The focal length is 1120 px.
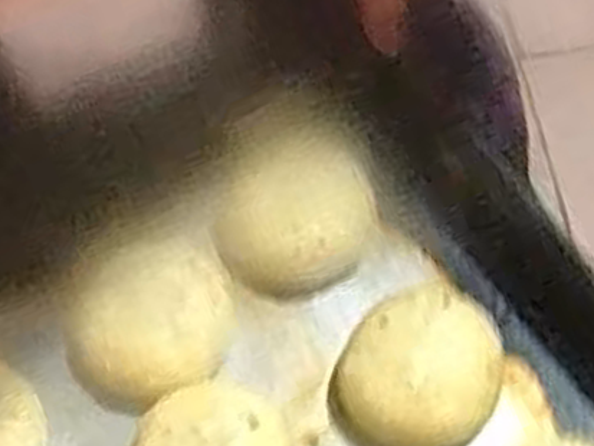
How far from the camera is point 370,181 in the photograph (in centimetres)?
50.8

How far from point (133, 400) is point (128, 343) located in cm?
2.4

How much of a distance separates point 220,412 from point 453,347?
9.8 centimetres

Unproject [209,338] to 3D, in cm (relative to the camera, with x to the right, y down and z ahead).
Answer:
(-3.6, 4.8, 46.7)

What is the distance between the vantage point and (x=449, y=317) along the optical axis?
1.508 feet

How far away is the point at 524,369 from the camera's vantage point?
46.9cm

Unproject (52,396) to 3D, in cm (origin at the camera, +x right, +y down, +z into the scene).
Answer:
(-10.1, 7.2, 46.7)

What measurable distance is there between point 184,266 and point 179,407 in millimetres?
64

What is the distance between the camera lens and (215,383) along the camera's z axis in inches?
17.92

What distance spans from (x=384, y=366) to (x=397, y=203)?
9.2cm

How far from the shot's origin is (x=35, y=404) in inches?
18.19

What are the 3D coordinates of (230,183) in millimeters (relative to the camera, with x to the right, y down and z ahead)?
(-29, -17, 495)

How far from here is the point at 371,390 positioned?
1.480ft

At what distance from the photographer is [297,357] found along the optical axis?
1.561 feet

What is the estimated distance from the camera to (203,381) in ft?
1.49

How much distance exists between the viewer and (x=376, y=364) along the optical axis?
0.45 metres
